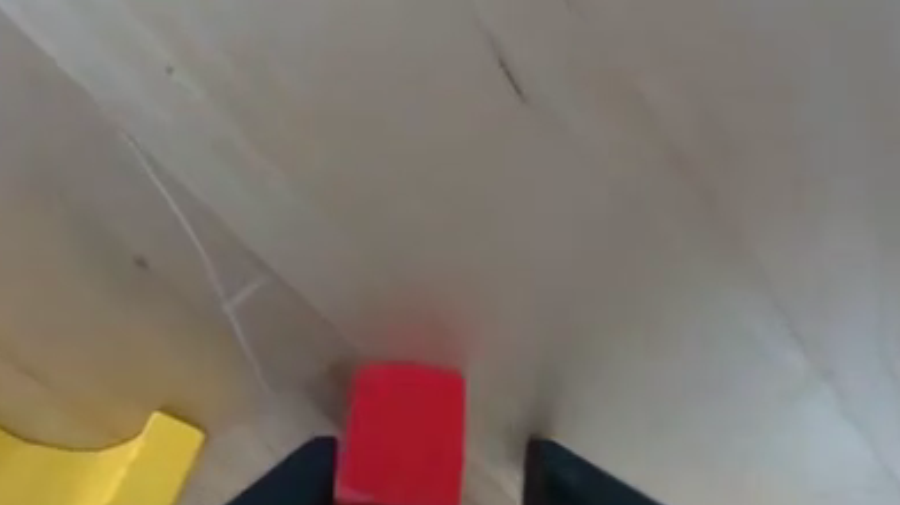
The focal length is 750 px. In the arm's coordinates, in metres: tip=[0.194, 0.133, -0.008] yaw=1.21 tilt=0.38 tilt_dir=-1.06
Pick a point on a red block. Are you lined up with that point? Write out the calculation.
Red block: pixel (400, 467)
Spot straight below the gripper: (426, 468)
Error right in the picture ≈ -0.001 m
Error up in the picture ≈ 0.016 m
Picture right, in the arm's axes = (cos(yaw), sin(yaw)) = (cos(1.21), sin(1.21)) = (0.353, 0.936)
Picture up, in the arm's axes = (-sin(yaw), cos(yaw)) = (-0.936, 0.353)
Move = error right · picture right + error up · picture up = -0.001 · (0.353, 0.936) + 0.016 · (-0.936, 0.353) = (-0.015, 0.005) m
Goal = tip + move = (0.194, 0.133) + (-0.015, 0.005) = (0.179, 0.138) m
Length of the move = √((-0.015)² + 0.005²) = 0.016 m
Lined up (within 0.02 m)? 0.016 < 0.02, so yes
